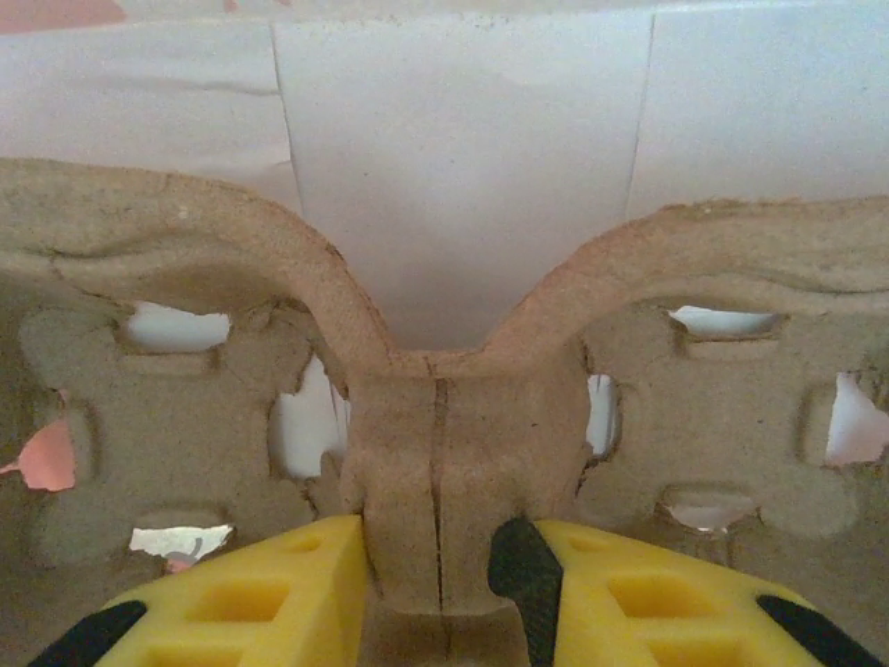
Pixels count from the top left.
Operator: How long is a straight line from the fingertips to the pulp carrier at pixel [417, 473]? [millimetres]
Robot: 17 mm
